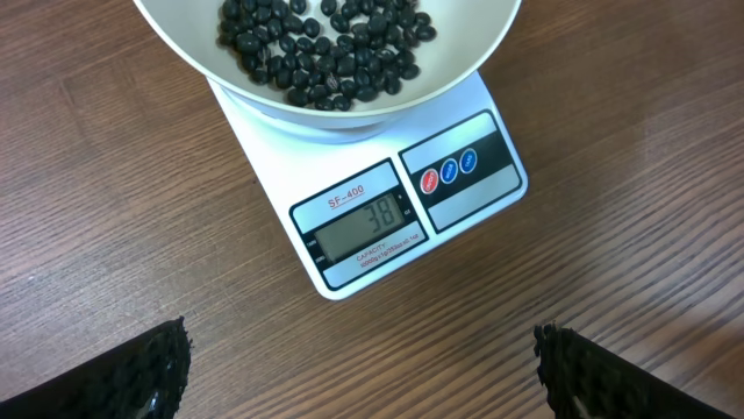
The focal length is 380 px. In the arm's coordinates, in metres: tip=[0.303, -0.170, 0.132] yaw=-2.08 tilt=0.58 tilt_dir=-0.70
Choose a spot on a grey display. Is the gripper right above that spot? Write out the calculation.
Grey display: at (376, 219)
Where the gripper would land: (343, 292)
Gap right in the picture: about 0.019 m
Gap up in the picture: about 0.042 m
Picture right, in the arm's axes = (cos(yaw), sin(yaw)) = (cos(-2.08), sin(-2.08)) = (-0.487, -0.873)
Picture up, in the arm's axes = (-sin(yaw), cos(yaw)) = (0.873, -0.487)
Move = gap right * picture right + gap up * picture up = 0.019 * (-0.487, -0.873) + 0.042 * (0.873, -0.487) = (0.027, -0.037) m
Target = tip + move = (0.303, -0.170) + (0.027, -0.037) = (0.330, -0.207) m
Length of the move = sqrt(0.027^2 + (-0.037)^2) = 0.046 m
Lined up (within 0.02 m)? 0.046 >= 0.02, so no
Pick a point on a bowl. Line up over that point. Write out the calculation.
Bowl: at (471, 22)
Where the gripper would land: (343, 292)
Gap right in the picture: about 0.058 m
Gap up in the picture: about 0.136 m
Picture right, in the arm's axes = (cos(yaw), sin(yaw)) = (cos(-2.08), sin(-2.08)) = (-0.487, -0.873)
Picture up, in the arm's axes = (-sin(yaw), cos(yaw)) = (0.873, -0.487)
Move = gap right * picture right + gap up * picture up = 0.058 * (-0.487, -0.873) + 0.136 * (0.873, -0.487) = (0.090, -0.117) m
Target = tip + move = (0.303, -0.170) + (0.090, -0.117) = (0.393, -0.287) m
Length of the move = sqrt(0.090^2 + (-0.117)^2) = 0.148 m
Lined up before the move (within 0.02 m)? 0.148 >= 0.02, so no
